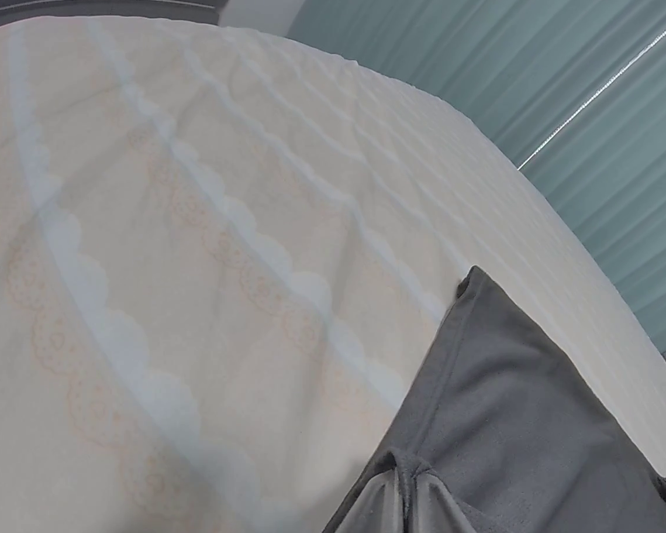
nearer the camera, the surface at (211, 425) or the surface at (646, 317) ... The surface at (211, 425).
distance from camera to the surface at (303, 301) ... 5.6in.
the surface at (245, 393) distance from viewpoint ... 4.1in.
distant one of the surface at (576, 139), the surface at (263, 340) ... The surface at (576, 139).
depth at the surface at (362, 418) ... 4.7in.
